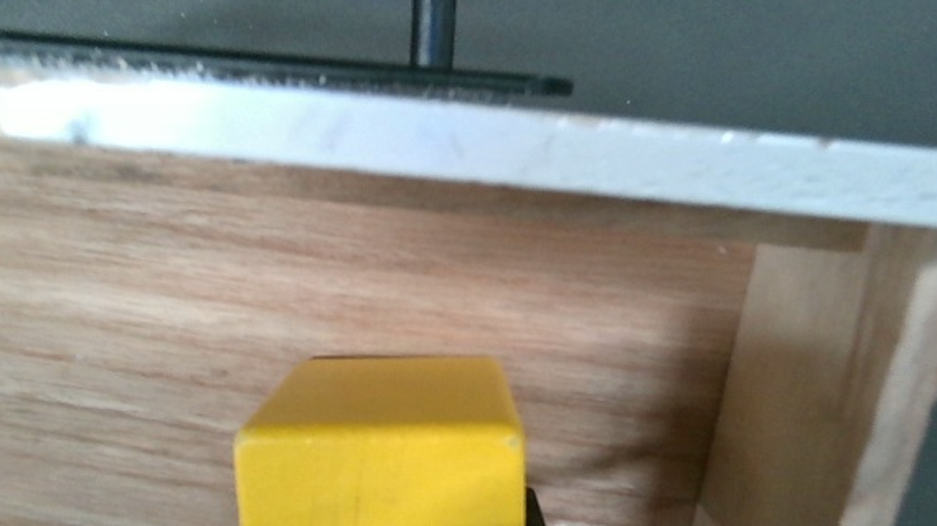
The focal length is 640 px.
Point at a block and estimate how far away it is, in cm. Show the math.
Location: (381, 465)
Edge pixels: (240, 521), (523, 521)
Apparent size = 523 - 240 = 283 px
Real size: about 5.1 cm
Depth = focal length * real size / apparent size = 640 * 5.1 / 283 = 11.5 cm
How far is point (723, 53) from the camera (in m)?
0.236
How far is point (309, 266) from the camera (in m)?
0.159
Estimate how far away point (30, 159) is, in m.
0.153
